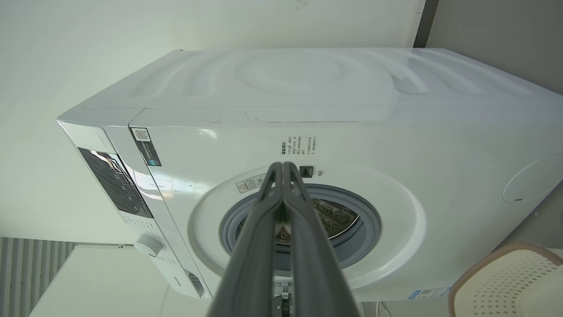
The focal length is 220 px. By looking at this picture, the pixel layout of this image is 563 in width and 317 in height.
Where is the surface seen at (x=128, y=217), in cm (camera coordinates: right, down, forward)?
(-30.8, 12.4, 43.3)

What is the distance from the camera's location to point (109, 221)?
138.4 centimetres

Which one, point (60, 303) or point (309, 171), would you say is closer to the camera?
point (309, 171)

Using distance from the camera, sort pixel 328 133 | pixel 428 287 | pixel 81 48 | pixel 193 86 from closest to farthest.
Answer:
pixel 328 133
pixel 193 86
pixel 428 287
pixel 81 48

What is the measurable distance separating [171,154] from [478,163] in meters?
0.464

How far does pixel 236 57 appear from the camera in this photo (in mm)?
599

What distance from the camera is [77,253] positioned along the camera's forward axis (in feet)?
4.676

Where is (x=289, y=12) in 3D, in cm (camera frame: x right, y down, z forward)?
(3.0, -48.9, 72.9)

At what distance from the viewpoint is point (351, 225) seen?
22.96 inches

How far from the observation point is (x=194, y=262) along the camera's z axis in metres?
0.511

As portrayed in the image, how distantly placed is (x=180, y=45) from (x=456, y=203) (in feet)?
3.069

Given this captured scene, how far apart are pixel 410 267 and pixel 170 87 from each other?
662 mm

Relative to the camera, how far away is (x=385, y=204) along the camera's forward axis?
1.345ft

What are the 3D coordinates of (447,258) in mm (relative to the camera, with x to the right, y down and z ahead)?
(394, 242, 498)

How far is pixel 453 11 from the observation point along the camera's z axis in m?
0.631

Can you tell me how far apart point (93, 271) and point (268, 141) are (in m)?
1.708

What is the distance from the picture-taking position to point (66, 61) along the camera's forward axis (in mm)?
811

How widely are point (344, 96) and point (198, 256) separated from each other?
463 millimetres

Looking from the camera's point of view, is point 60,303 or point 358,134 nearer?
point 358,134

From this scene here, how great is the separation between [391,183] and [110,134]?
44.2cm

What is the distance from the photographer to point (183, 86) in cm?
40.2

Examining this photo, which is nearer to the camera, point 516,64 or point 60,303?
point 516,64

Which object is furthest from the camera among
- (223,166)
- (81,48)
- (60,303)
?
(60,303)
